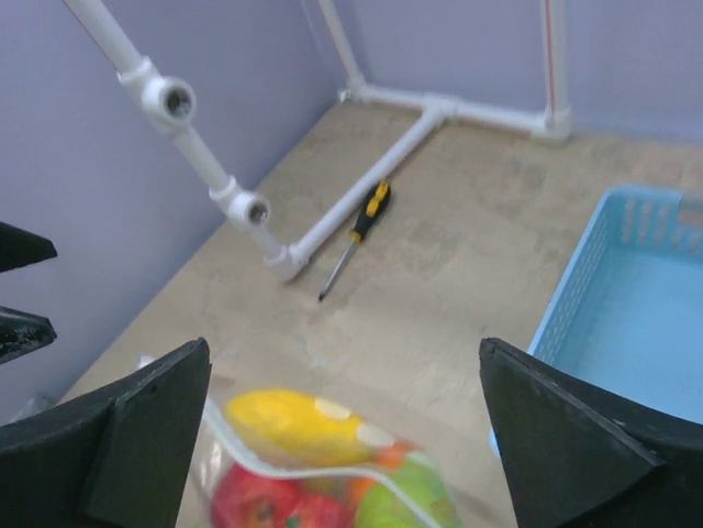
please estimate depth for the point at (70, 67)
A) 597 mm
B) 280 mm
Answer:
A) 597 mm
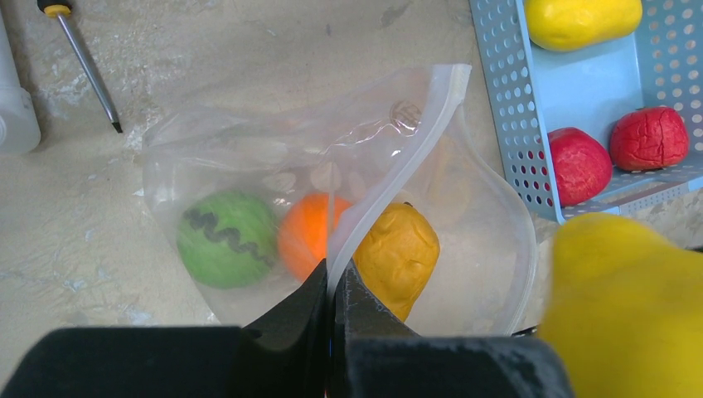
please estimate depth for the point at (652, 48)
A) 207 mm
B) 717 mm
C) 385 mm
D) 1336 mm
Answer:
C) 385 mm
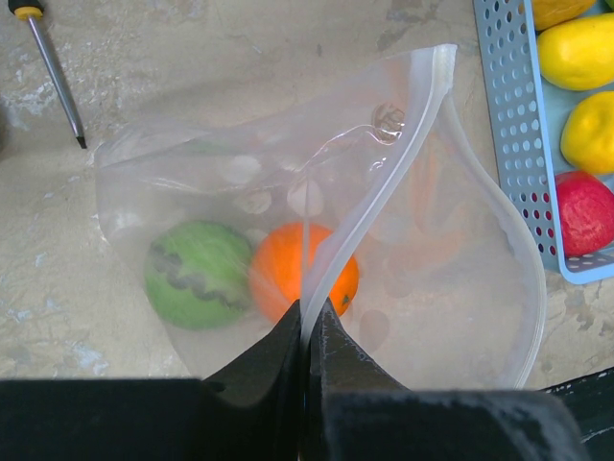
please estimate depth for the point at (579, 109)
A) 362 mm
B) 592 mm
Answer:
A) 362 mm
